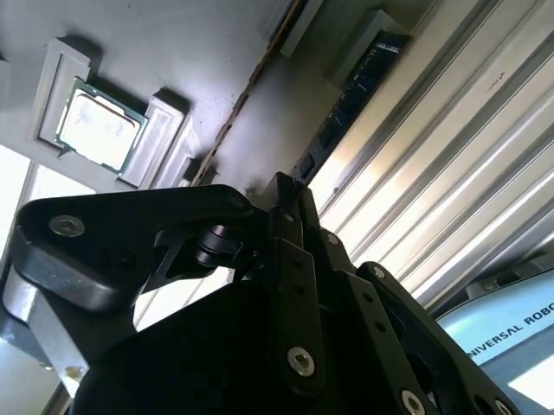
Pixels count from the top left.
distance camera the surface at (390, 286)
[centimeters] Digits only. 10.9
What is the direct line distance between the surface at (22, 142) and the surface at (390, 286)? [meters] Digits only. 0.200
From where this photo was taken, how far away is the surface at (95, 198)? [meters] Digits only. 0.085
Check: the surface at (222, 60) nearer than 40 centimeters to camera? Yes.
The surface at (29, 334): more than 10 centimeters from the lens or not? No.
